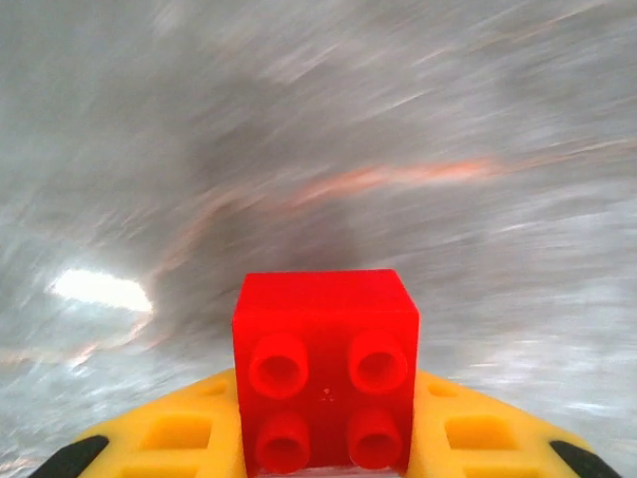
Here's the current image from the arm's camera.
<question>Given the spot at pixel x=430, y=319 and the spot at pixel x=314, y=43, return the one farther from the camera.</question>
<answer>the spot at pixel x=430, y=319</answer>
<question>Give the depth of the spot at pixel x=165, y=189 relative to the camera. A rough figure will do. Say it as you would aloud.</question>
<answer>ten centimetres</answer>
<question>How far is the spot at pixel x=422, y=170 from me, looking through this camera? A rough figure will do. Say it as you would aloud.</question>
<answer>eleven centimetres</answer>
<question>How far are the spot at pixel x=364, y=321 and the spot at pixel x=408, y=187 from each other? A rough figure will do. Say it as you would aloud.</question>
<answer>six centimetres</answer>
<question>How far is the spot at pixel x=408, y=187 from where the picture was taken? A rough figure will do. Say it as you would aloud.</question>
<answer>eleven centimetres</answer>
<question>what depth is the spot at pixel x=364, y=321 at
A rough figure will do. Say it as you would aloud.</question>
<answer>seven centimetres</answer>
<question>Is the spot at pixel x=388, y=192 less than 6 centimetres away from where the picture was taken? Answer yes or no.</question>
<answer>no</answer>
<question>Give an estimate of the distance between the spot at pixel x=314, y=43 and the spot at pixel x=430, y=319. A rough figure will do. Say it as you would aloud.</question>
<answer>eight centimetres</answer>
